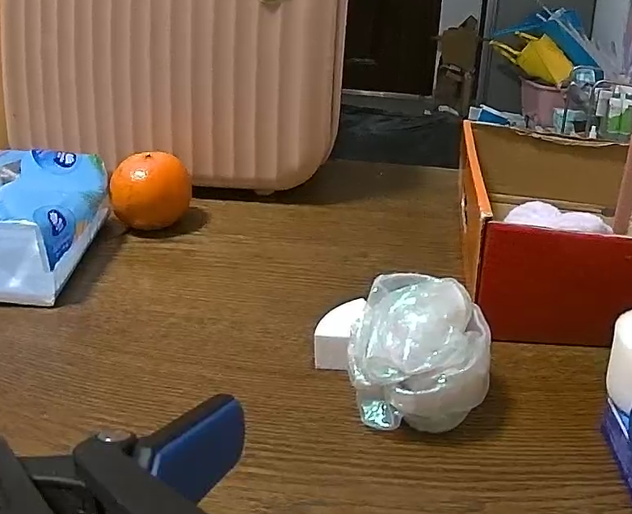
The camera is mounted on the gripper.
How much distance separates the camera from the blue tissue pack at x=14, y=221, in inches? around 13.0 in
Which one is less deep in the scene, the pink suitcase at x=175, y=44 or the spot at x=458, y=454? the spot at x=458, y=454
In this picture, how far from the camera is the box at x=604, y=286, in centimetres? around 29.6 cm
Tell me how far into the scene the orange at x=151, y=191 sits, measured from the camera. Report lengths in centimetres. around 43.4 cm
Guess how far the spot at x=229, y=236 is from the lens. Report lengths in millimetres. around 453 mm
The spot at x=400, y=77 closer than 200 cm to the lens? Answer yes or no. no
